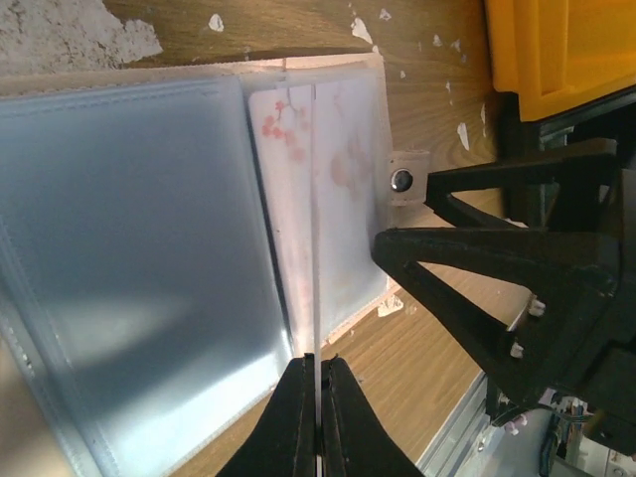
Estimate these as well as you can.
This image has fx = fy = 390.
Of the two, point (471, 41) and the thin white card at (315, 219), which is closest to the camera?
thin white card at (315, 219)

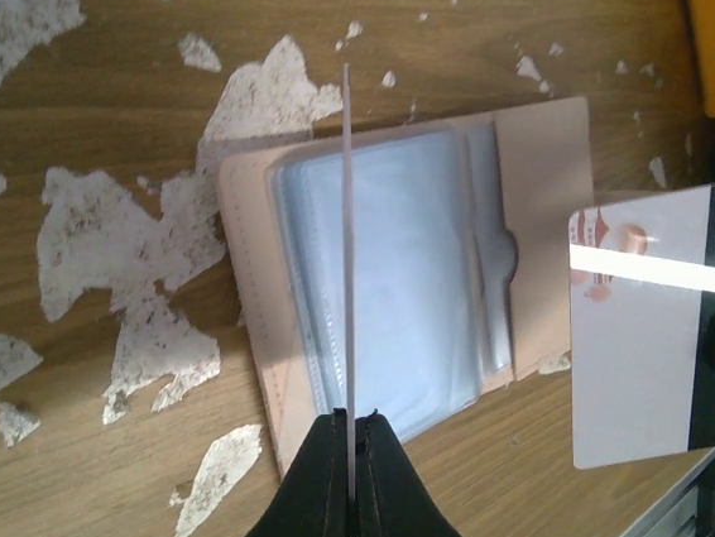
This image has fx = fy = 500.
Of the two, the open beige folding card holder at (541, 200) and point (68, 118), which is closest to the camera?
point (68, 118)

